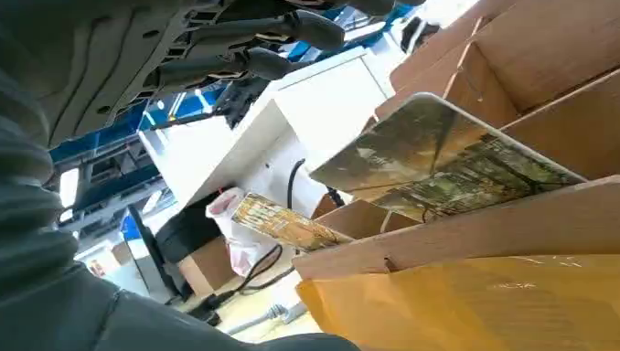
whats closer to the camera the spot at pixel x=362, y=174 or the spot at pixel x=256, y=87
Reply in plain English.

Going with the spot at pixel x=362, y=174.

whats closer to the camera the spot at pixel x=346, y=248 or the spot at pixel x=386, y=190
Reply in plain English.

Going with the spot at pixel x=386, y=190.

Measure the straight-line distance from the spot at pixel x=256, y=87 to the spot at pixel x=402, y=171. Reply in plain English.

About 550 mm, straight-line.

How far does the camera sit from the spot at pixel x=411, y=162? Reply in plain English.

97 mm, roughly.

